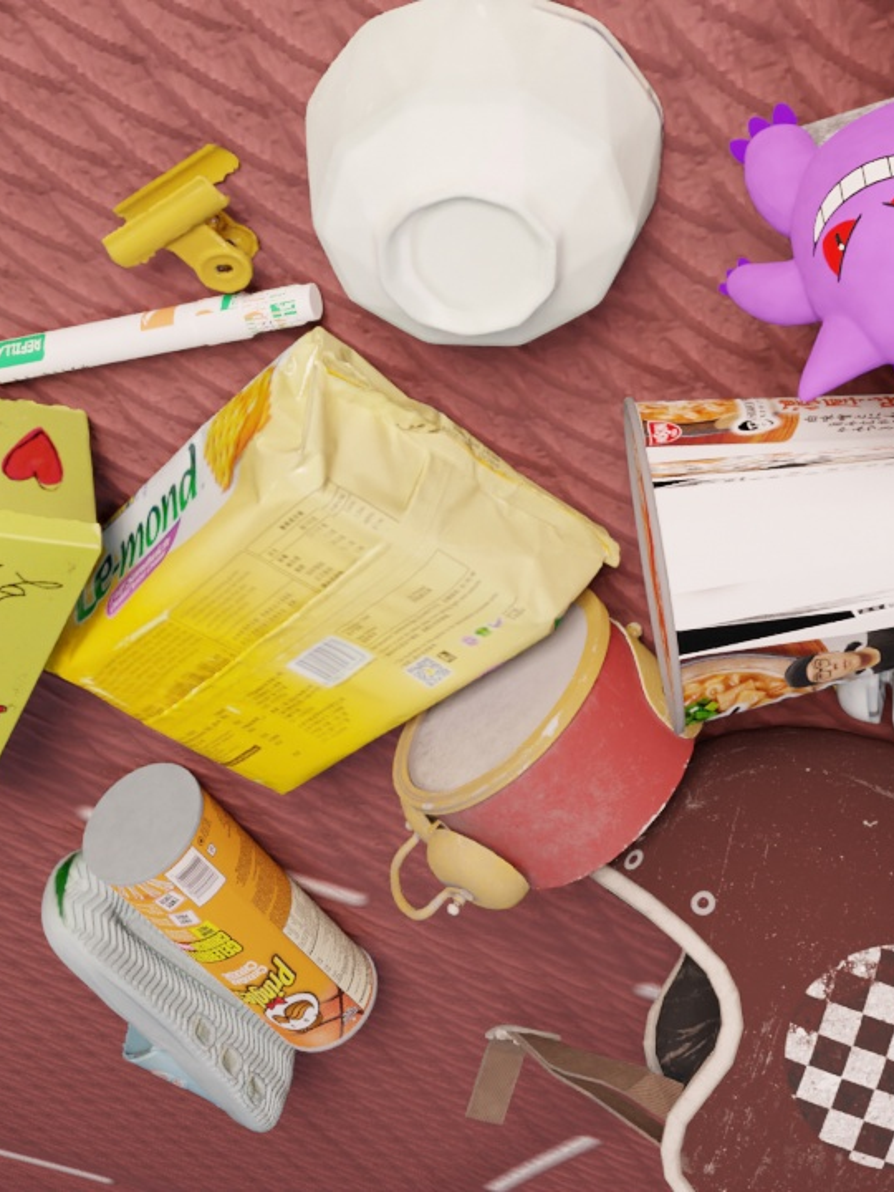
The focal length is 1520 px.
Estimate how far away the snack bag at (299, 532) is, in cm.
65.0
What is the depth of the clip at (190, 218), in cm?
53.1
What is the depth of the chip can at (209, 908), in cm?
88.5
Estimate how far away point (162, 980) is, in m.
0.920
